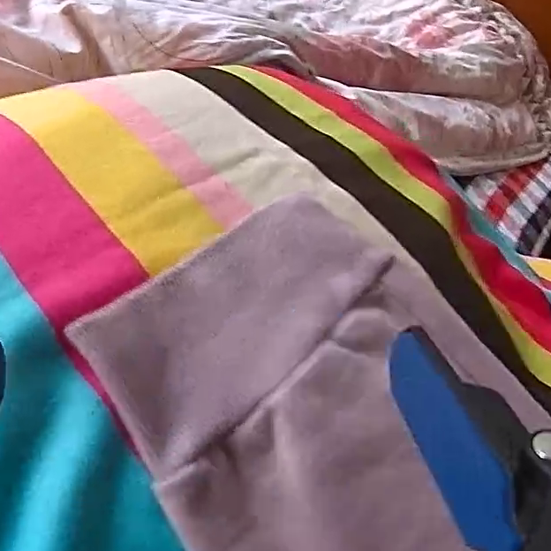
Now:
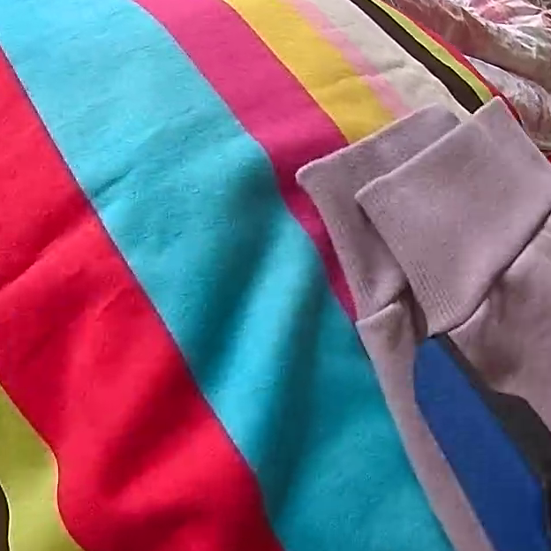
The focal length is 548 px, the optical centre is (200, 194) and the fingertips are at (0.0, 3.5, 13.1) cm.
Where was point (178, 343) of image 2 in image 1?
out of view
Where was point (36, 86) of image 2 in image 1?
out of view
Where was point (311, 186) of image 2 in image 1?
[85, 345]
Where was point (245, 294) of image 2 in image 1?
[25, 471]
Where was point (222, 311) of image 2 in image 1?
[1, 490]
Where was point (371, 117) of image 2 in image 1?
[191, 237]
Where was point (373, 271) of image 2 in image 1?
[166, 431]
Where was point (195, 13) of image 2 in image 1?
out of view
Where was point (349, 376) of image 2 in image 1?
[153, 542]
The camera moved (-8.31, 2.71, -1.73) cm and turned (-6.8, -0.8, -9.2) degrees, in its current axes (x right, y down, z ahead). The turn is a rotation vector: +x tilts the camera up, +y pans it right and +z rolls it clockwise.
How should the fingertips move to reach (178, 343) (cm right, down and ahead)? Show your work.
Match in image 1: out of view, so can't triangulate
Estimated depth ≈ 17.2 cm
Right of the camera = (x - centre x) * depth / focal length = (178 - 200) * 17.2 / 548 = -0.7 cm
Down from the camera = (y - centre y) * depth / focal length = (343 - 194) * 17.2 / 548 = 4.7 cm
From the fingertips = (right, down, depth) - fingertips = (-0.7, 4.7, 17.2) - (0.0, 3.5, 13.1) = (-0.7, 1.2, 4.1) cm
Between the fingers? no
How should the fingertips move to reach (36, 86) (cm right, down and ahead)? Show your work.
Match in image 1: out of view, so can't triangulate
Estimated depth ≈ 21.7 cm
Right of the camera ≈ -6.8 cm
Down from the camera ≈ -4.5 cm
From the fingertips = (right, down, depth) - fingertips = (-6.8, -4.5, 21.7) - (0.0, 3.5, 13.1) = (-6.8, -8.0, 8.6) cm
Between the fingers? no
